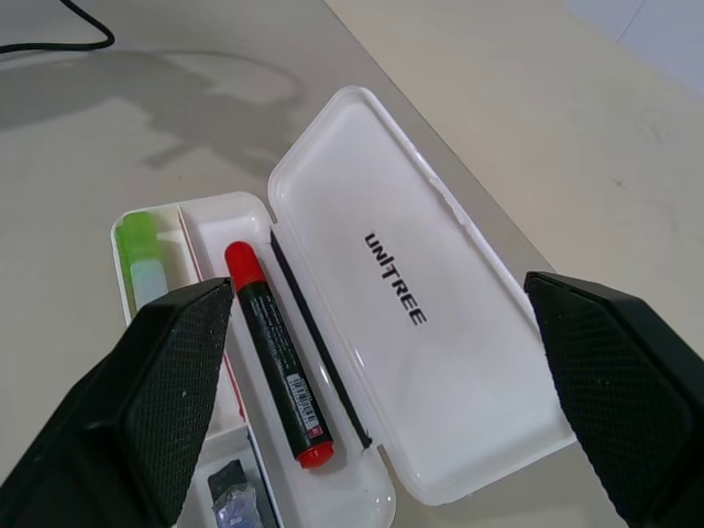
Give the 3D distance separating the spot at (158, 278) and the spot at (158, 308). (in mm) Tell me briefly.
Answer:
Measured in 3D, the distance from the spot at (158, 278) to the spot at (158, 308) is 152 millimetres.
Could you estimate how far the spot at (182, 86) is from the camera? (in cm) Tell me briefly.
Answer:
In camera coordinates, the spot at (182, 86) has a depth of 35.0 centimetres.
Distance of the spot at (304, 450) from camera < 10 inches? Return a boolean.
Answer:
true
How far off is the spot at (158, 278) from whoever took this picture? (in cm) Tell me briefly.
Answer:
The camera sees the spot at (158, 278) at a depth of 21.5 centimetres.
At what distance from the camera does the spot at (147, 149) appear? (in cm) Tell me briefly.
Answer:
The camera is separated from the spot at (147, 149) by 30.3 centimetres.
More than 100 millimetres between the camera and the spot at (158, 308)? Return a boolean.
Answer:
false
